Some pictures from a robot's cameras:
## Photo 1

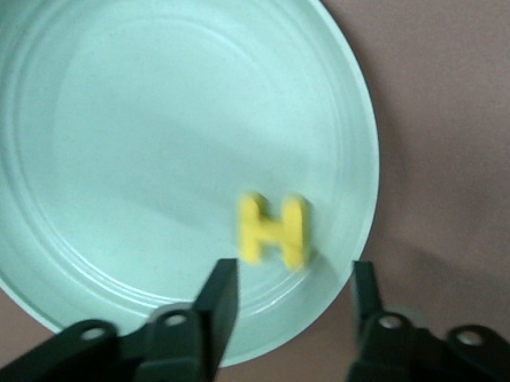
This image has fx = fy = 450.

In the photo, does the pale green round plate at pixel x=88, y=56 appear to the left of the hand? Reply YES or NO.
YES
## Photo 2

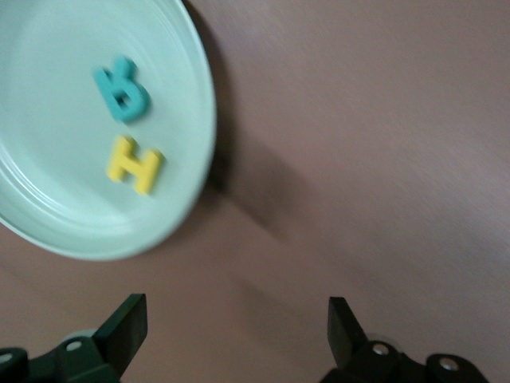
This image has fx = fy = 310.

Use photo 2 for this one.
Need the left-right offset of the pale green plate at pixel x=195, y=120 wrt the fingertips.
left 0.027m
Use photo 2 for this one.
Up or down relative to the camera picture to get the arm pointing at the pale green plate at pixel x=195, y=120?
up
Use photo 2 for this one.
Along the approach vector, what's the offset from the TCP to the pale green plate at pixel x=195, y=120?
approximately 0.032m
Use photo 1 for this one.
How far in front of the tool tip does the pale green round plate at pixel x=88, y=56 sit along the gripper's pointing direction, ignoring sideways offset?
approximately 0.049m
